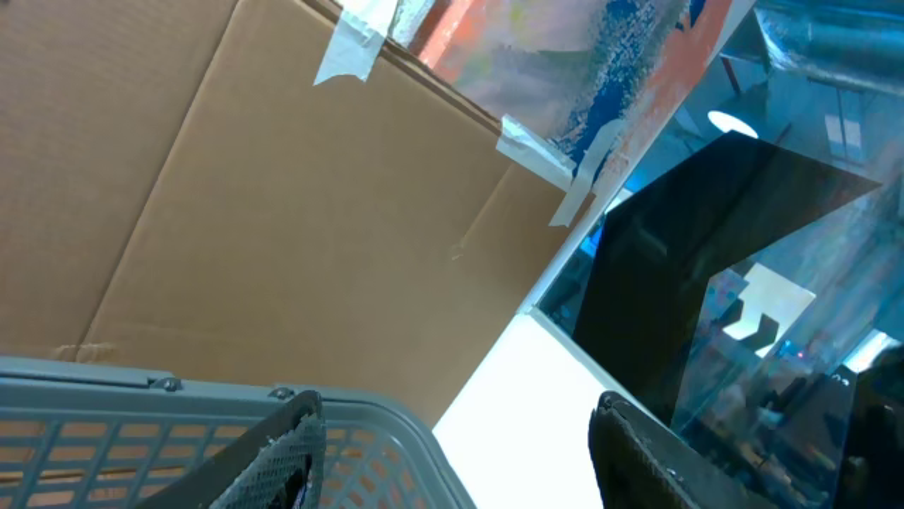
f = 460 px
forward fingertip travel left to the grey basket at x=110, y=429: 7 in.
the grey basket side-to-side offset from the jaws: Left by 10 in.
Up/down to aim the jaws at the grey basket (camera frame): Down.
